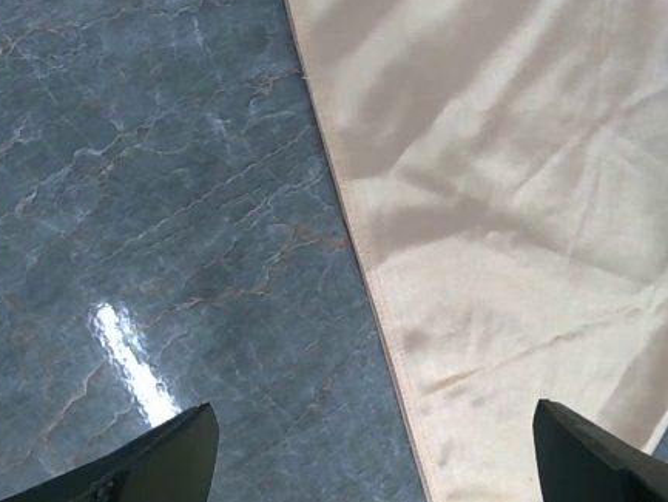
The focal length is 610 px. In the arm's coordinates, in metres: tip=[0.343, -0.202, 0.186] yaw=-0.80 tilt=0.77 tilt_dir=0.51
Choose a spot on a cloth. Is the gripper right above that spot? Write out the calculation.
Cloth: at (568, 150)
Spot straight below the gripper: (296, 330)
Error right in the image ≈ 0.154 m
Error up in the image ≈ 0.097 m
Image right, in the arm's axes = (cos(yaw), sin(yaw)) = (cos(-0.80), sin(-0.80)) = (0.697, -0.717)
Image up, in the arm's axes = (-sin(yaw), cos(yaw)) = (0.717, 0.697)
Move = error right × image right + error up × image up = 0.154 × (0.697, -0.717) + 0.097 × (0.717, 0.697) = (0.177, -0.043) m
Goal = tip + move = (0.343, -0.202) + (0.177, -0.043) = (0.520, -0.245) m
Length of the move = √(0.177² + (-0.043)²) = 0.182 m
Lined up (within 0.02 m)? 0.182 ≥ 0.02, so no
